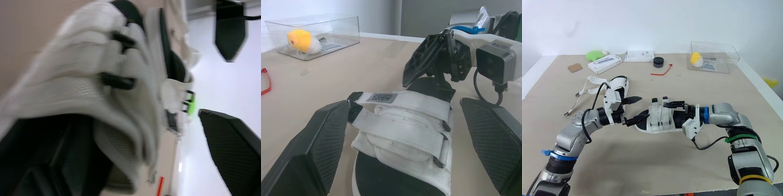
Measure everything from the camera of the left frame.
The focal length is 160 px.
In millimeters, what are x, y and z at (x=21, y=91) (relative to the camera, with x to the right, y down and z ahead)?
(-62, -4, 89)

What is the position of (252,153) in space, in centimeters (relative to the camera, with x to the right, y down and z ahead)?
(4.6, 2.1, 5.9)

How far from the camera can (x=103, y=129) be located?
74mm

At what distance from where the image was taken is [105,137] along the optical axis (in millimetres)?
75

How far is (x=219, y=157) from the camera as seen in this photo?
0.078m

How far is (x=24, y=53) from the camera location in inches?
3.74

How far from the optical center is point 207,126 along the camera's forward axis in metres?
0.091

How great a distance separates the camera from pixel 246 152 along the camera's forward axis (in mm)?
61

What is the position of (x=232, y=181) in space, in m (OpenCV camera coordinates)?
(0.044, 0.036, 0.069)

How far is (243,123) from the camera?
7.0cm

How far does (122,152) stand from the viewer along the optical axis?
0.078 m

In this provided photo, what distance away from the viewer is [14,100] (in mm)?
88
